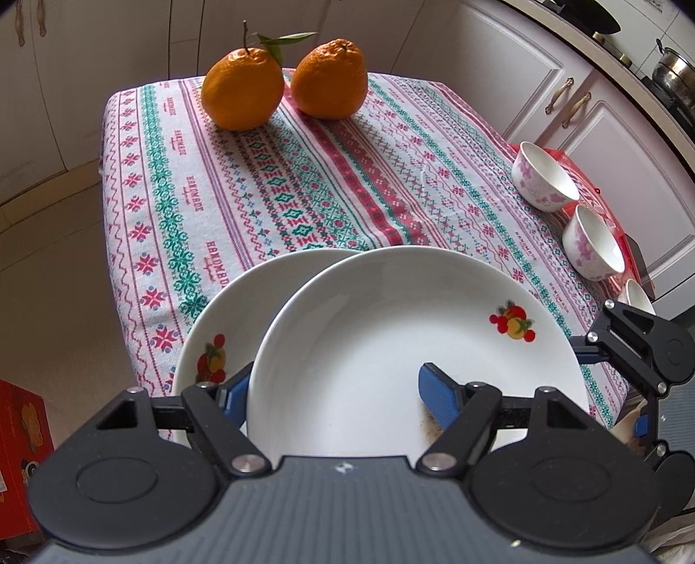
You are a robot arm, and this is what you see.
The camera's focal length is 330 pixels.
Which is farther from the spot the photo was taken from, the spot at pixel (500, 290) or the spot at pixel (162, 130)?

the spot at pixel (162, 130)

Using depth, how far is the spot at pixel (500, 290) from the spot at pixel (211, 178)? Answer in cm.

23.1 cm

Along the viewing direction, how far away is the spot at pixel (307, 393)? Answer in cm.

14.4 cm

